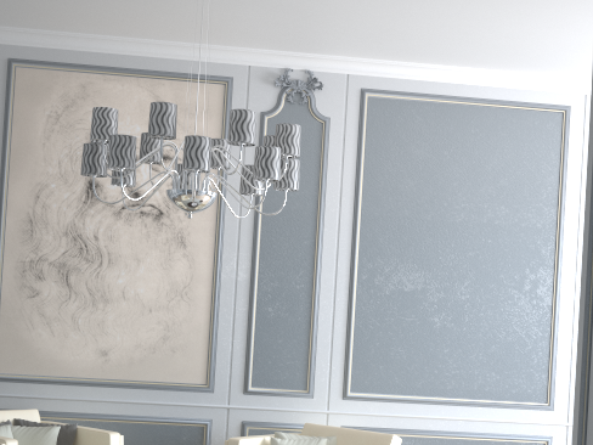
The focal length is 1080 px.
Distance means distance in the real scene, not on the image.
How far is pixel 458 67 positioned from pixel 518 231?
104 cm

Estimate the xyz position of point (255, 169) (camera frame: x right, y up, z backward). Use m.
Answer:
(-0.17, 0.22, -4.62)

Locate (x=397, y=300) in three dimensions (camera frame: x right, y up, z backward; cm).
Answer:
(60, -47, -641)

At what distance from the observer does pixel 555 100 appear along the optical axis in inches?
262

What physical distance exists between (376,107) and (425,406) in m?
1.80

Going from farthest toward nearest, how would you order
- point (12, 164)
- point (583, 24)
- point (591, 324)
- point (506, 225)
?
point (506, 225) → point (12, 164) → point (583, 24) → point (591, 324)

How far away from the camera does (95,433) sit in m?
5.51

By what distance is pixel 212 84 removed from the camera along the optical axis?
6344 millimetres

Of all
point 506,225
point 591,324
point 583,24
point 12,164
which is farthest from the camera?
point 506,225

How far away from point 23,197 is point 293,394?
6.33 ft

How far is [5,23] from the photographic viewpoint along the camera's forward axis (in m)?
6.05

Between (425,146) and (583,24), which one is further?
(425,146)

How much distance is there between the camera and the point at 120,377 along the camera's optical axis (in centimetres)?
613

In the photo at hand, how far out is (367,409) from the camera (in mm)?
6332

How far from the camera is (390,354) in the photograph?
6377 mm

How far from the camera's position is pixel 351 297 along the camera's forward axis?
6.36 metres

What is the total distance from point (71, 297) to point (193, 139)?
205 cm

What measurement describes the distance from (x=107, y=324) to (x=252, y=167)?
153 centimetres

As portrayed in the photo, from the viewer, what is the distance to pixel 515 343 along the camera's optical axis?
6.50m

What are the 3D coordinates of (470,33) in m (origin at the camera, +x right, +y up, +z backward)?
(0.91, 0.98, -5.75)

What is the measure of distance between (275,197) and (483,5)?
5.71ft

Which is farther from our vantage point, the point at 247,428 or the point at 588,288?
the point at 247,428

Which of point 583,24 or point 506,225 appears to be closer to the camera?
point 583,24
